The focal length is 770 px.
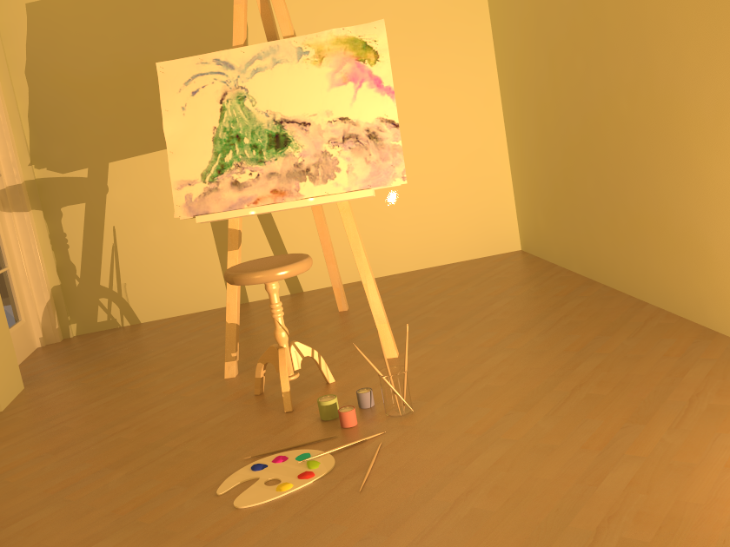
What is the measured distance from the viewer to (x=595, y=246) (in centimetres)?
401

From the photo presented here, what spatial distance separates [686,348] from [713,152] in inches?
28.8

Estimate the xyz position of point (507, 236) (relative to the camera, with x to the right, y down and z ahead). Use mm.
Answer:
(965, -251, 5226)

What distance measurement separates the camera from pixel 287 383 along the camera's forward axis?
295 cm

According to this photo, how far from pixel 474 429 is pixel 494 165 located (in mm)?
2952

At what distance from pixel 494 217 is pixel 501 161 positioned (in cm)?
38

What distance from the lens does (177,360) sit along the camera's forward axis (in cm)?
394

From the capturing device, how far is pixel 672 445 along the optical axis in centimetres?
216

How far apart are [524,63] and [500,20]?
449 millimetres

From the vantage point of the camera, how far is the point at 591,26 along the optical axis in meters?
3.56

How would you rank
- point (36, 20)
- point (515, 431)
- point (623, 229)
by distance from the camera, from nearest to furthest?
point (515, 431) → point (623, 229) → point (36, 20)

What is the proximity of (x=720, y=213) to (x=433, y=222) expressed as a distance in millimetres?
2467

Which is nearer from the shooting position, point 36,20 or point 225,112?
point 225,112

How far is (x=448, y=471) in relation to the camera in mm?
2235

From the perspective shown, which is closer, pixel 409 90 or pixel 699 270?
pixel 699 270

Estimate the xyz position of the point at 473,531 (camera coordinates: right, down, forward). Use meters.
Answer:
(0.27, 0.63, 1.90)

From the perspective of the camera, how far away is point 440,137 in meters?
5.05

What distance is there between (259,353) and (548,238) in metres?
1.95

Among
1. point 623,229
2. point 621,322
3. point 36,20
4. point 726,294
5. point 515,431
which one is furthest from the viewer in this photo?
point 36,20

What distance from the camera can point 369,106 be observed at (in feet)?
10.9

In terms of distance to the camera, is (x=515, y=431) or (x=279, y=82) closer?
(x=515, y=431)

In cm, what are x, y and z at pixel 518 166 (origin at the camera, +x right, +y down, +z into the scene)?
(99, -70, 498)

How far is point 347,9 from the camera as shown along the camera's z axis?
4831mm
